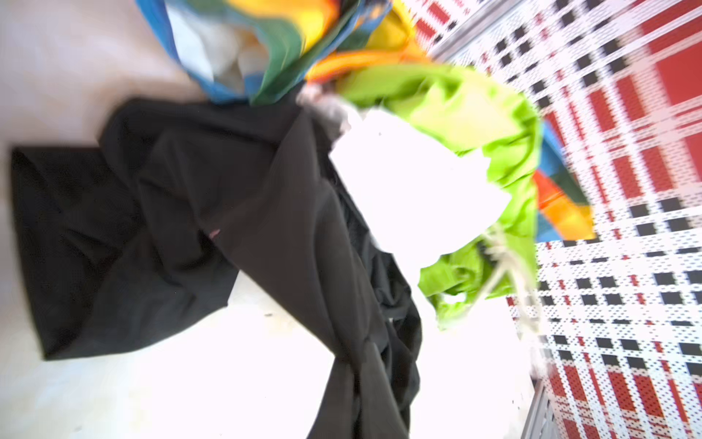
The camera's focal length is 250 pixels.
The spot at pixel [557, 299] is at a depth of 51 centimeters.
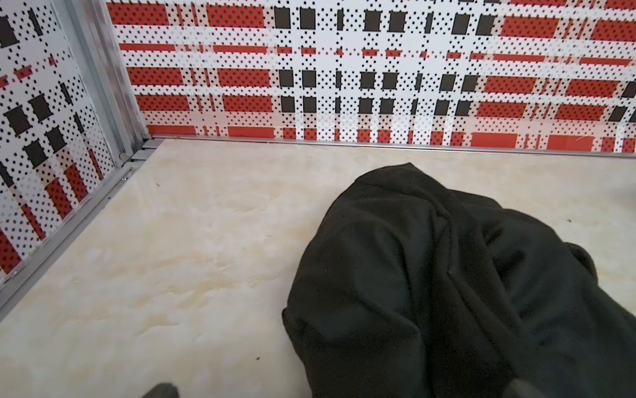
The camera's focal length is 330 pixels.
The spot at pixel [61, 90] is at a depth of 41 centimeters.
